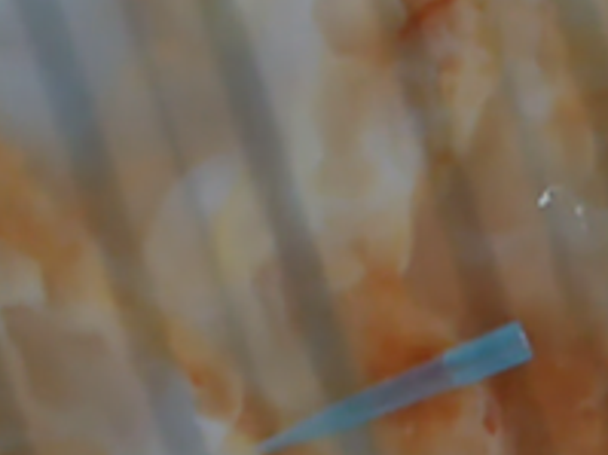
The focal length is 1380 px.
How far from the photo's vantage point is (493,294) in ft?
1.071

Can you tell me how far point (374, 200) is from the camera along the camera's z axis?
0.330 m

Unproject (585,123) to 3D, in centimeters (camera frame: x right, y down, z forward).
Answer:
(6.6, -2.5, 32.4)

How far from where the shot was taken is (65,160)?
337mm

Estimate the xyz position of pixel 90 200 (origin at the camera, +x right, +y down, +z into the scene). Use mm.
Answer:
(-51, -6, 337)

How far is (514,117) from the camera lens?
32.6 cm

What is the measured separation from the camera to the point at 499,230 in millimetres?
326

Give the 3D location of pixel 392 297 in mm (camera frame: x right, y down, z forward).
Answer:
(21, 17, 329)

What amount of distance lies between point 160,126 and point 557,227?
9.8 centimetres

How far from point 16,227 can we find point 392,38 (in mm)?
101

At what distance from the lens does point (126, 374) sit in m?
0.336

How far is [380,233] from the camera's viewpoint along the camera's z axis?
329mm

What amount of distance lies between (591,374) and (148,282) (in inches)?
4.28

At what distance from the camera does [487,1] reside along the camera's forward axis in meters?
0.327

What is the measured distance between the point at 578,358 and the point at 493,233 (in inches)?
1.43

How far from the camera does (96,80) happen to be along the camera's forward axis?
0.337 m

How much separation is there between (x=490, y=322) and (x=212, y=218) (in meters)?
0.071

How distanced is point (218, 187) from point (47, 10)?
5.8 cm
